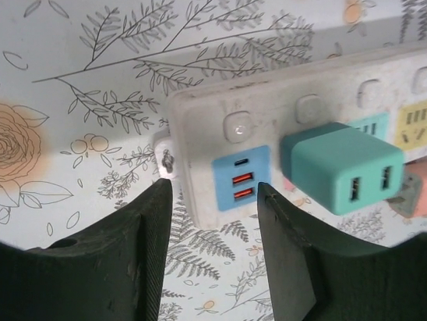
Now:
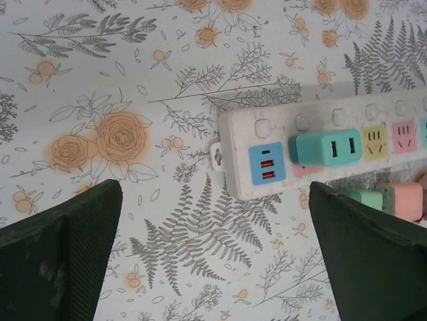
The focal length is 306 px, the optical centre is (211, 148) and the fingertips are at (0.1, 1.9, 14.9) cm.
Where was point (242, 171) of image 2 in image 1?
[201, 195]
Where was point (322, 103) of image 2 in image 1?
[345, 74]
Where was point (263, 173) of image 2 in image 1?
[236, 193]
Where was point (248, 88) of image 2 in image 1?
[220, 41]
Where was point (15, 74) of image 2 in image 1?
out of view
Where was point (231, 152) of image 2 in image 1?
[183, 168]
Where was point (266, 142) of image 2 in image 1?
[242, 148]
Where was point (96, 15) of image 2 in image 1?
out of view
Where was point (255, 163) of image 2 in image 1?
[224, 181]
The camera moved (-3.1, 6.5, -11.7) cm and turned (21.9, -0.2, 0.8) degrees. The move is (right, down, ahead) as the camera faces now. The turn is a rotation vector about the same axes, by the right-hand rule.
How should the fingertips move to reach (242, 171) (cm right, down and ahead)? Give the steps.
In image 1: (201, 195)
Lens distortion: small
Corrected for the turn = (201, 195) rotated by (-21.9, 0.2, -0.8) degrees = (202, 329)
Shift in y = 329 − 171 = 158 px
Pixels from centre = 329 − 148 = 181 px
Depth = (focal length × move down − pixels from centre × move ahead) ÷ shift = (306 × 6.5 − 181 × (-11.7)) ÷ 158 = (1989 − (-2117.7)) ÷ 158 = 4106.7 ÷ 158 = 26.0 cm
Right of the camera = (x − centre x) × depth ÷ focal length = (242 − 211) × 26.0 ÷ 306 = 2.6 cm
Down from the camera = (y − centre y) × depth ÷ focal length = (171 − 148) × 26.0 ÷ 306 = 2.0 cm
Offset = (right, down, depth) − fingertips = (2.6, 2.0, 26.0) − (0.1, 1.9, 14.9) = (2.5, 0.1, 11.1) cm
Between the fingers? no
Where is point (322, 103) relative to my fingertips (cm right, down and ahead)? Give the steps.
In image 1: (345, 74)
Lens distortion: small
Corrected for the turn = (345, 74) rotated by (-21.9, 0.2, -0.8) degrees = (344, 191)
Shift in y = 191 − 103 = 88 px
Pixels from centre = 191 − 148 = 43 px
Depth = (focal length × move down − pixels from centre × move ahead) ÷ shift = (306 × 6.5 − 43 × (-11.7)) ÷ 88 = (1989 − (-503.1)) ÷ 88 = 2492.1 ÷ 88 = 28.3 cm
Right of the camera = (x − centre x) × depth ÷ focal length = (322 − 211) × 28.3 ÷ 306 = 10.3 cm
Down from the camera = (y − centre y) × depth ÷ focal length = (103 − 148) × 28.3 ÷ 306 = -4.2 cm
Offset = (right, down, depth) − fingertips = (10.3, -4.2, 28.3) − (0.1, 1.9, 14.9) = (10.2, -6.1, 13.4) cm
Between the fingers? no
